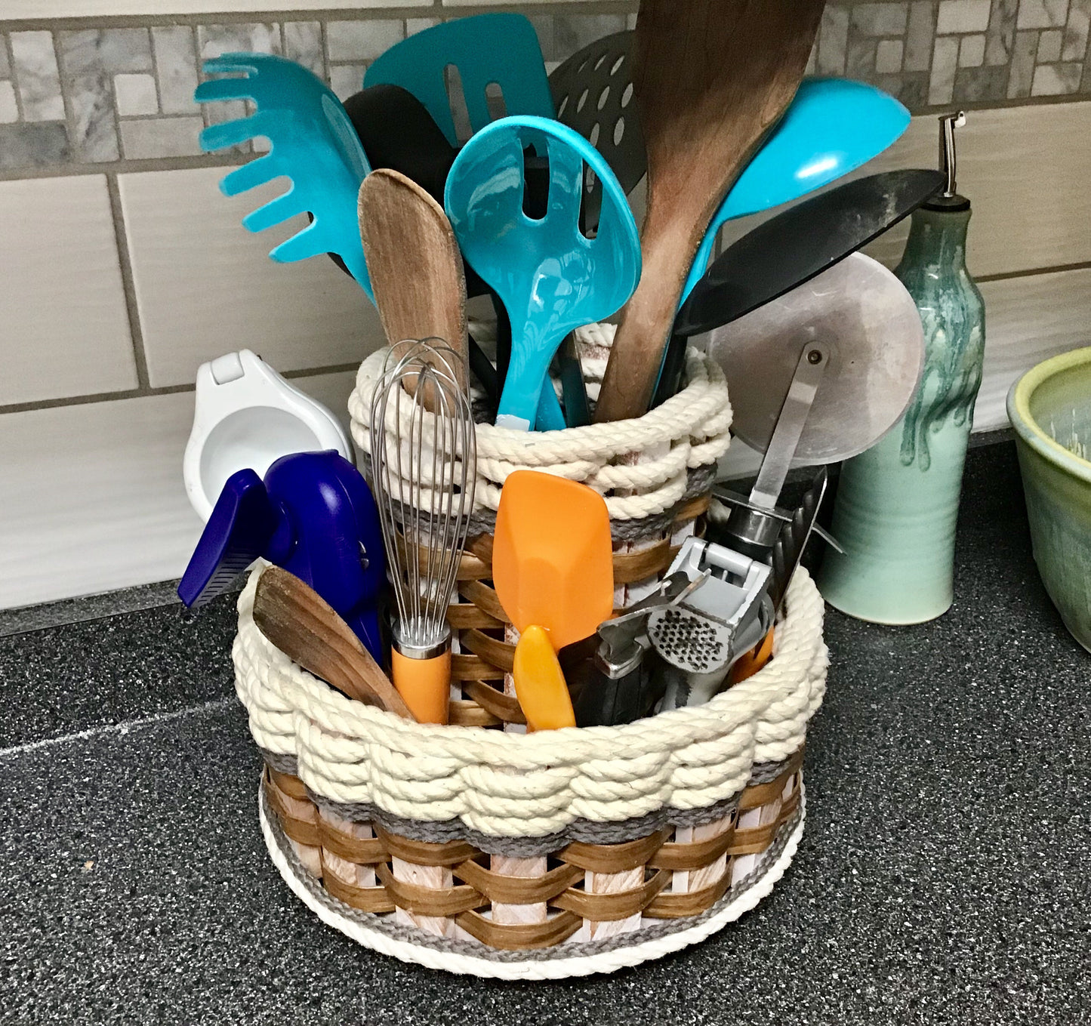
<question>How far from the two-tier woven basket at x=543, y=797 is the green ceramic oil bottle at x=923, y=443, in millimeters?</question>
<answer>Around 375 millimeters, point to point.</answer>
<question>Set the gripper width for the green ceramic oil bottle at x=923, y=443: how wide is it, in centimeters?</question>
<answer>I'd say 7.0 centimeters.</answer>
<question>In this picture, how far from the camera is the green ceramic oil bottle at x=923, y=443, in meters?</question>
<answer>0.972 meters, roughly.</answer>
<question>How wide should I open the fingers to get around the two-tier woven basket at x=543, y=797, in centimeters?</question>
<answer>About 29.3 centimeters across.</answer>
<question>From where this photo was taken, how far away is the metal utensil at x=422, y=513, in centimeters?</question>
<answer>Its depth is about 76.1 centimeters.</answer>
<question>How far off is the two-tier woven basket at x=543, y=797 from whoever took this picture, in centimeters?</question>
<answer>It's about 71.3 centimeters away.</answer>
